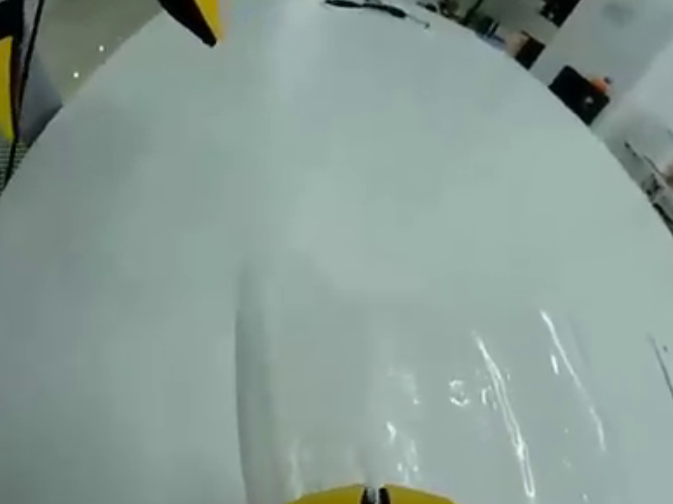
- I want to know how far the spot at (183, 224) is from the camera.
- around 18.6cm
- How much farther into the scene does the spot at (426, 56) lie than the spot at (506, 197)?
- around 27.9cm
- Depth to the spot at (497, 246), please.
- around 27.6cm
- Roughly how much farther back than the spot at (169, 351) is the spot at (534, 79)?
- around 100.6cm
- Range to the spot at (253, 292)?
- around 17.4cm
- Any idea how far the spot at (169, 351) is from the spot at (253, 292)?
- around 5.0cm
